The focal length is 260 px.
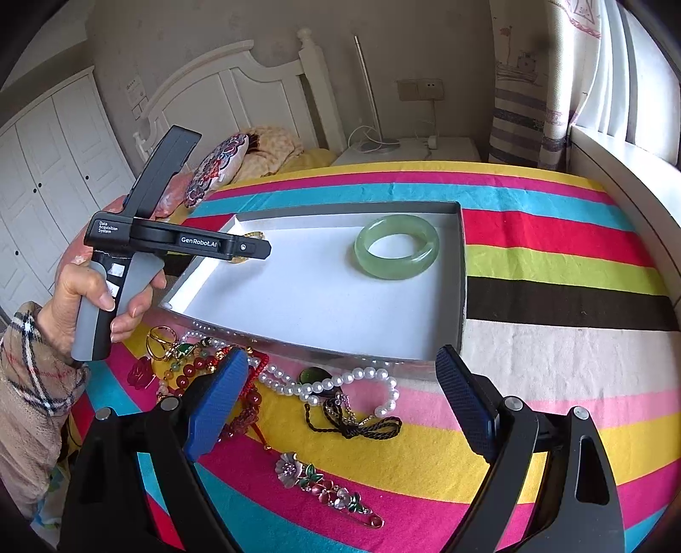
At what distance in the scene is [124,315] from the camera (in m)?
0.162

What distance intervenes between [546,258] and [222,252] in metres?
0.287

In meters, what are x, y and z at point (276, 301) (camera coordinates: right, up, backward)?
(-0.062, -0.019, -0.242)

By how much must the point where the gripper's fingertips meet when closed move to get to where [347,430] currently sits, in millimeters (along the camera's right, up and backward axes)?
(2, -55, -13)

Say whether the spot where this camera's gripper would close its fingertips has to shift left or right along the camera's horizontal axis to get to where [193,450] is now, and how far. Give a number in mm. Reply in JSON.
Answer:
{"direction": "left", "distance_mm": 45}

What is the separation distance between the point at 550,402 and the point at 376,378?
0.402 feet

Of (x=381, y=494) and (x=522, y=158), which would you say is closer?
(x=381, y=494)

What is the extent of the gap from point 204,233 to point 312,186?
0.275 m

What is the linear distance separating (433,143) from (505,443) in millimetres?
915

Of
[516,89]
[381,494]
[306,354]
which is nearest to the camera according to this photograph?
[381,494]

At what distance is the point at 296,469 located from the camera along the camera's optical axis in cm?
12.4

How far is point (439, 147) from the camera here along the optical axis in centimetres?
78.1

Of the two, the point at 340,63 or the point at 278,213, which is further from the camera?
the point at 340,63

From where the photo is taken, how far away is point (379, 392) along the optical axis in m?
0.162

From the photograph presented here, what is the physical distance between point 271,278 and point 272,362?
9.8cm

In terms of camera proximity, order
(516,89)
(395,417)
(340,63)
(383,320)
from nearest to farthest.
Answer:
1. (395,417)
2. (383,320)
3. (516,89)
4. (340,63)

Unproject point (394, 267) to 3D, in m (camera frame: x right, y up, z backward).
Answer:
(0.042, 0.011, -0.211)

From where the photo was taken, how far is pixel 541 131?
442mm

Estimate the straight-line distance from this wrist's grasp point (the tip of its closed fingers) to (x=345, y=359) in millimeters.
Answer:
32

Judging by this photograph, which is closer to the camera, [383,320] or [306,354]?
[306,354]

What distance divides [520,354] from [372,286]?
0.440 ft

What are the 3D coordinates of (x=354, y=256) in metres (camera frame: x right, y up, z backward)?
(0.012, 0.025, -0.257)

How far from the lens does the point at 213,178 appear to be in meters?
0.803

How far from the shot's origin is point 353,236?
0.919 feet

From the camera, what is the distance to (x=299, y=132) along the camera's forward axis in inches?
40.52

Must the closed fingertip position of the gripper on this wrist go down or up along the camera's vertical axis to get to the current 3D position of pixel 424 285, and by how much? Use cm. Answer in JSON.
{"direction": "up", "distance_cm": 3.3}

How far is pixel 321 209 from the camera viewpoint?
293 millimetres
